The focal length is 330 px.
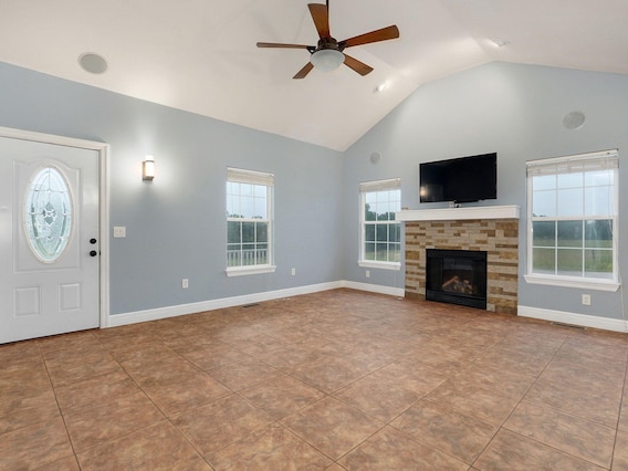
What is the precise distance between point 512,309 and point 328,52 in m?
4.18

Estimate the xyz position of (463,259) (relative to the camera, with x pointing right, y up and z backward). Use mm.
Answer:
(2363, -376, -5307)

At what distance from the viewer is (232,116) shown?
4.94 metres

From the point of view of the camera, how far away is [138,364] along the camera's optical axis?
2.90 metres

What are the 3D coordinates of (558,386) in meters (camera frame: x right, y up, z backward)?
(1.87, -1.16, -2.60)

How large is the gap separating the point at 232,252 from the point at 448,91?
4305mm

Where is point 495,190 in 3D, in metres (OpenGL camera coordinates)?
(2.60, 0.64, -4.82)

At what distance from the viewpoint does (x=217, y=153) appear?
16.1 feet

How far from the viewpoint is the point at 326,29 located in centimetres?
290

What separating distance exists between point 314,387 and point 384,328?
1730mm

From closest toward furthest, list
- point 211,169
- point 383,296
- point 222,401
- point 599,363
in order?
point 222,401, point 599,363, point 211,169, point 383,296

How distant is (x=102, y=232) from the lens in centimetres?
387

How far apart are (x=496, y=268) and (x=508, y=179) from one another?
1284 mm

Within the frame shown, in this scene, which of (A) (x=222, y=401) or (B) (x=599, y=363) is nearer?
(A) (x=222, y=401)

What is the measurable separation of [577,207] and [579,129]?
0.97 m

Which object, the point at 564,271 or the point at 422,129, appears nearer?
the point at 564,271

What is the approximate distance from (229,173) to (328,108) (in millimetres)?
1953

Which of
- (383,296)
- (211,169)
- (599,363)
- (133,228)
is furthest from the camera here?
(383,296)

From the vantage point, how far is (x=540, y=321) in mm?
4435

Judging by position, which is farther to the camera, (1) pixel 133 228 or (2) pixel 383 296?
(2) pixel 383 296

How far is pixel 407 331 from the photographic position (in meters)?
3.94

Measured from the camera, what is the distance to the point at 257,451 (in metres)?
1.77

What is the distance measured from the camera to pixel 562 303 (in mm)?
4404
